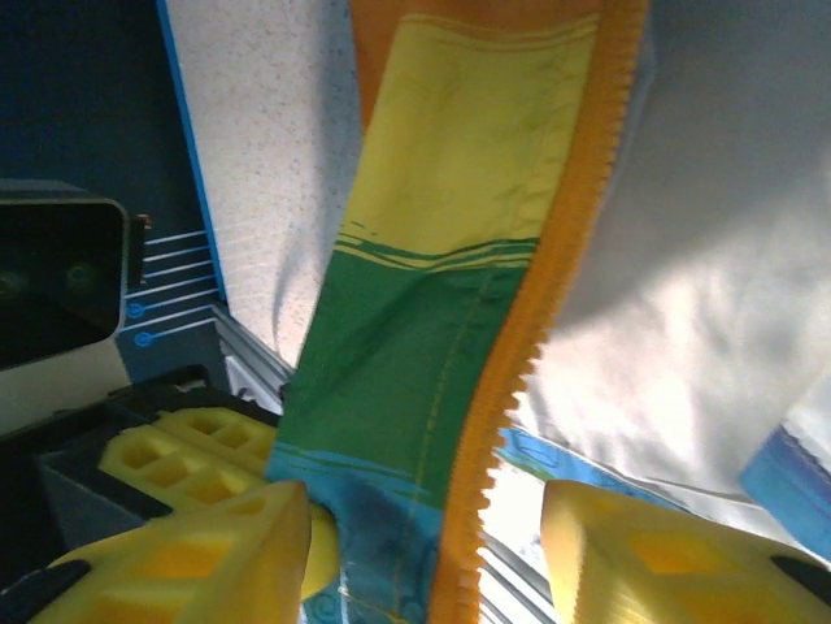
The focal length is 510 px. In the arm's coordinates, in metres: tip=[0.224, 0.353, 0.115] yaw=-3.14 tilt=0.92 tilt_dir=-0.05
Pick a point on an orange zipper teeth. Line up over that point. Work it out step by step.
Orange zipper teeth: pixel (564, 241)
Spot straight below the gripper: (699, 346)
Gap right in the image ~ -0.010 m
Gap up in the image ~ 0.039 m
Image right, in the arm's axes = (cos(yaw), sin(yaw)) = (cos(-3.14), sin(-3.14)) = (-1.000, -0.002)
Image up, in the arm's axes = (-sin(yaw), cos(yaw)) = (0.002, -1.000)
Move = gap right * image right + gap up * image up = -0.010 * (-1.000, -0.002) + 0.039 * (0.002, -1.000) = (0.010, -0.039) m
Goal = tip + move = (0.224, 0.353) + (0.010, -0.039) = (0.234, 0.314) m
Length of the move = sqrt(0.010**2 + (-0.039)**2) = 0.040 m
Already lined up (within 0.02 m)? 0.040 >= 0.02, so no
